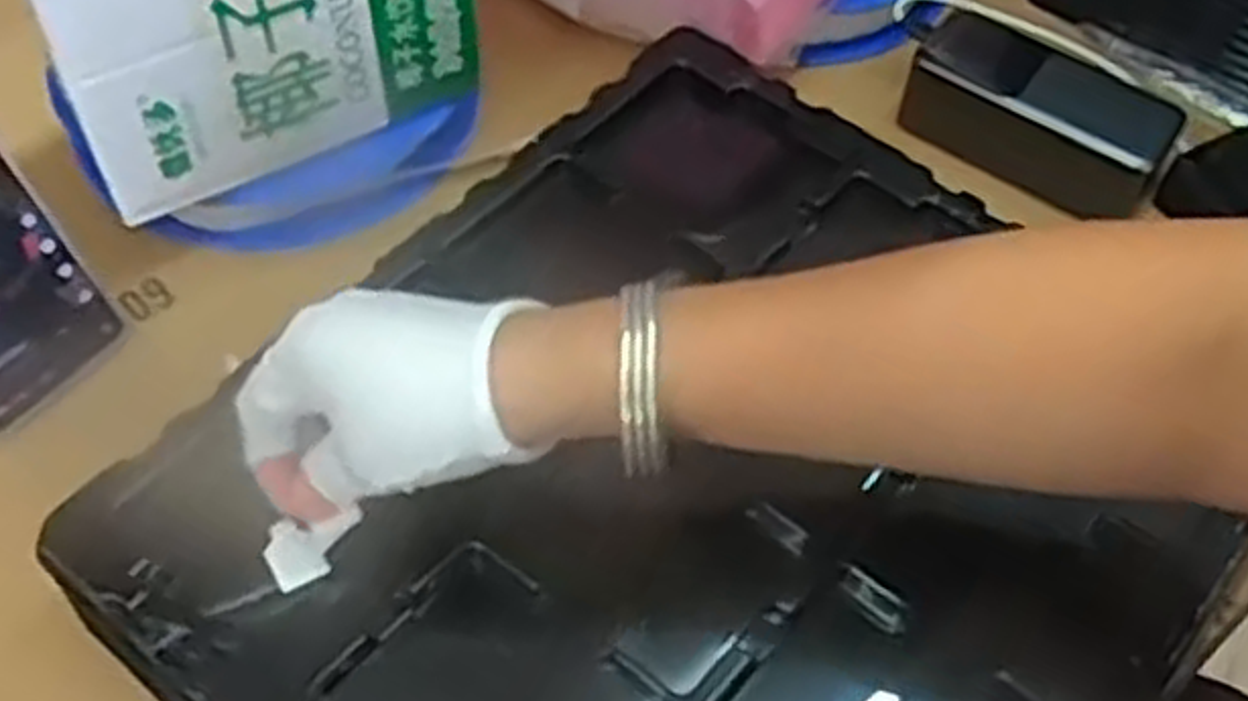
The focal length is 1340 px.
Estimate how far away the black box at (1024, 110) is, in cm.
69.6
